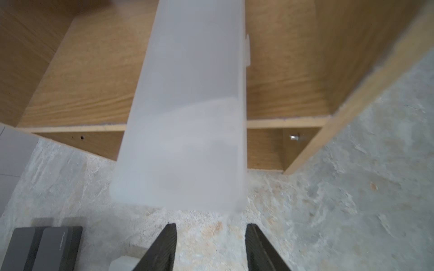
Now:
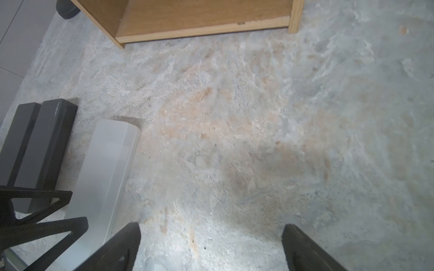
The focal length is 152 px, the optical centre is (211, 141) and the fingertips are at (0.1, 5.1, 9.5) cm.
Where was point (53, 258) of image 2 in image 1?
out of view
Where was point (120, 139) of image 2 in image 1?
out of view
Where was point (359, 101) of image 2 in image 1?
[354, 253]
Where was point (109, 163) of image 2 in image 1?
out of view
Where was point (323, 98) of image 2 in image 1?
[324, 246]
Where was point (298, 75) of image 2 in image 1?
[298, 219]
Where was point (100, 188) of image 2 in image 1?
out of view
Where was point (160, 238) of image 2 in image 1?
out of view
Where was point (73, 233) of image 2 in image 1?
out of view
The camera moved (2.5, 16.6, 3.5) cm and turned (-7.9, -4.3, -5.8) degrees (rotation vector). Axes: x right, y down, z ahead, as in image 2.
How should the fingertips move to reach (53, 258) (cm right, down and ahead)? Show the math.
In image 1: out of view, so can't triangulate
Depth by eye ~ 16.9 cm
Right of the camera ~ -17.6 cm
Down from the camera ~ 12.2 cm
From the fingertips = (right, down, depth) - fingertips = (-17.6, 12.2, 16.9) - (0.1, 5.1, 9.5) = (-17.7, 7.1, 7.4) cm
Would closing now pinch that exact spot? no
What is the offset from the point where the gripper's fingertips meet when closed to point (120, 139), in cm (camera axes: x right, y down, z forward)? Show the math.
In image 1: out of view, so can't triangulate
Depth by eye ~ 24.8 cm
Right of the camera = (x - centre x) * depth / focal length = (120 - 211) * 24.8 / 152 = -14.8 cm
Down from the camera = (y - centre y) * depth / focal length = (139 - 141) * 24.8 / 152 = -0.3 cm
From the fingertips = (right, down, depth) - fingertips = (-14.8, -0.3, 24.8) - (0.1, 5.1, 9.5) = (-14.9, -5.4, 15.3) cm
Would closing now pinch that exact spot? no
